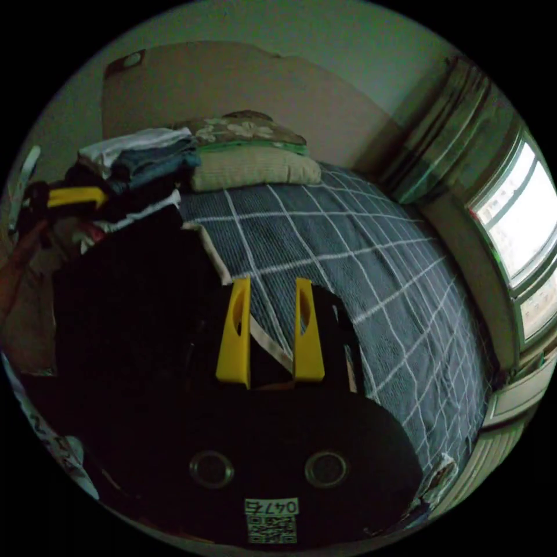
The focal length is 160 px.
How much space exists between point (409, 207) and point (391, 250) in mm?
1143

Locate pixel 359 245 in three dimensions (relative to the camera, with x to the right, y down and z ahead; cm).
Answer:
(31.0, -15.0, 59.6)

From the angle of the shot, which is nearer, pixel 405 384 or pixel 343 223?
pixel 405 384

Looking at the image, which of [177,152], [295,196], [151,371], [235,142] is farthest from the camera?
[295,196]

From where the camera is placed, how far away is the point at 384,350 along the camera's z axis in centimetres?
40.8

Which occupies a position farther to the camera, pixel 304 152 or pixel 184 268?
pixel 304 152

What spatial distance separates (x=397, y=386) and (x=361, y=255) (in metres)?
0.47

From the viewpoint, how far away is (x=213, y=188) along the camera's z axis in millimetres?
502

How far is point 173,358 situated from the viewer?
0.25 m

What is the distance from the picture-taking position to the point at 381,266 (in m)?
0.59

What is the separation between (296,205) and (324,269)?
30.0 cm

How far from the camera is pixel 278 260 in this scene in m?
0.44

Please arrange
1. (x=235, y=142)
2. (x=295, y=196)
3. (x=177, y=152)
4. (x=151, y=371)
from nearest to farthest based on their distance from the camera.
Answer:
(x=151, y=371), (x=177, y=152), (x=235, y=142), (x=295, y=196)

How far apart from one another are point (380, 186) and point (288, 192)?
1.24m

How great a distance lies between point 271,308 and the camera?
1.209 feet

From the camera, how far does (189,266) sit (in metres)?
0.34

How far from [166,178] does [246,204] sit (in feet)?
0.89

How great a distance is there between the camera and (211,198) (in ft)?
1.62

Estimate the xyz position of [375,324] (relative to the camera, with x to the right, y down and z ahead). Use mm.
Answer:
(288, 123, 442)

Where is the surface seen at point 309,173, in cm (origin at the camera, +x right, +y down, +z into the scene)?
(13.0, -50.0, 64.6)

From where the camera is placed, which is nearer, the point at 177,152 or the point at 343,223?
the point at 177,152

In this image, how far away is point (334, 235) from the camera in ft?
1.88

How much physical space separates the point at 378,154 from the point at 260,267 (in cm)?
169.7
